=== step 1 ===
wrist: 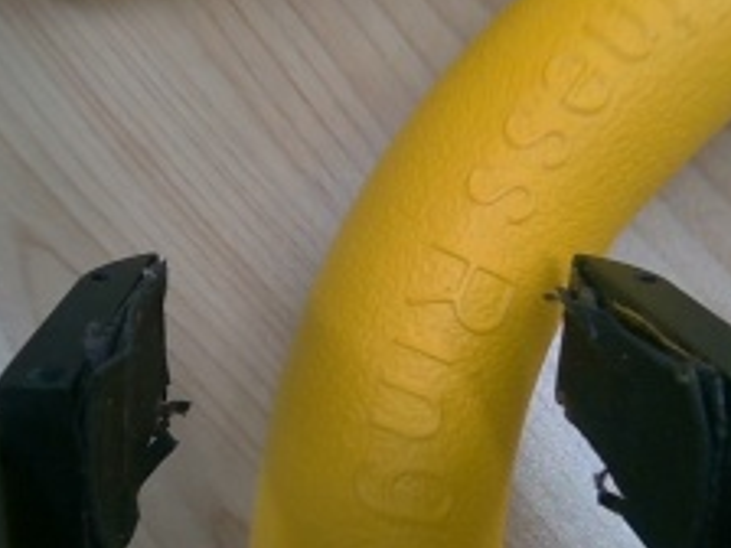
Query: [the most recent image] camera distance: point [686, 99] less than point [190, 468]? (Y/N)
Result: Y
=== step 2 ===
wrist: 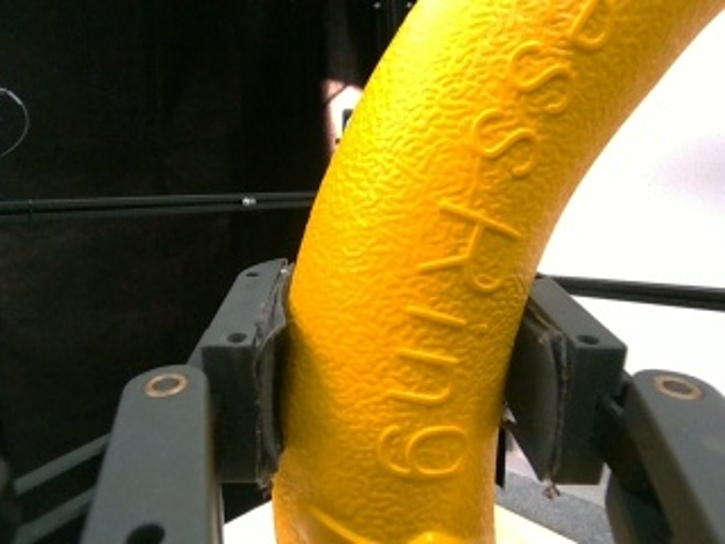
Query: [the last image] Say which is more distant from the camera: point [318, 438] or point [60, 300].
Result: Point [60, 300]
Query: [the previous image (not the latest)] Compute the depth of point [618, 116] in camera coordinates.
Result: 11.4 centimeters
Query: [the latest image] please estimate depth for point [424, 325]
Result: 7.3 centimeters
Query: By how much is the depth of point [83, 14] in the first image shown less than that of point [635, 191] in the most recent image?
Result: 131.2 centimeters
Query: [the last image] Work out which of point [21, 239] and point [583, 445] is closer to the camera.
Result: Point [583, 445]
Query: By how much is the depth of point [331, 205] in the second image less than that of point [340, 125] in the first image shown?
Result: 7.4 centimeters
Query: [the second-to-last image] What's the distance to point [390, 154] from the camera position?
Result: 11.9 centimeters
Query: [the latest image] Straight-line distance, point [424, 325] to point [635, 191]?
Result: 162.5 centimeters
